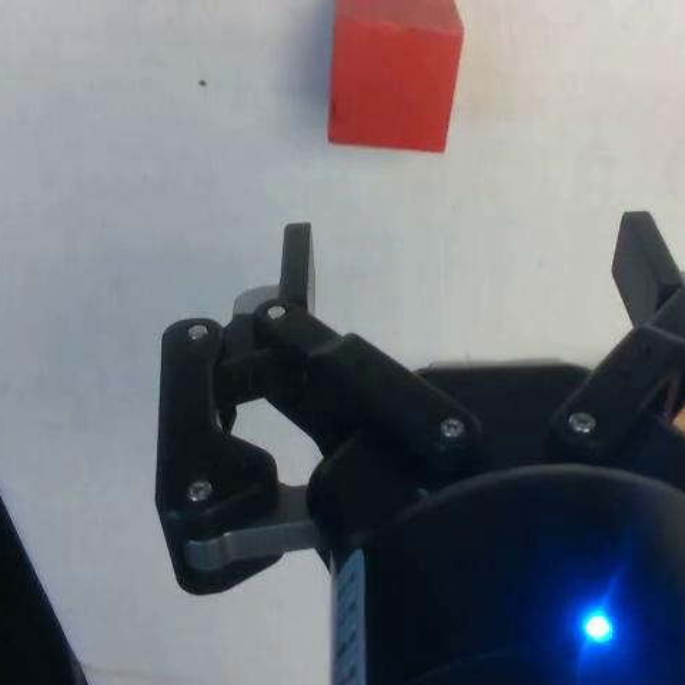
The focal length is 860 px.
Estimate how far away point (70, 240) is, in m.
0.432
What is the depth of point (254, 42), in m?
0.371
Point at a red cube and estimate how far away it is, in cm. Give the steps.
Position in the image: (397, 49)
Edges: (333, 68), (455, 76)
Size in pixels = sqrt((455 - 333)^2 + (76 - 68)^2) = 122 px
True size: about 4.5 cm
Depth = focal length * true size / size in pixels = 860 * 4.5 / 122 = 31.7 cm
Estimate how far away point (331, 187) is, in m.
0.414
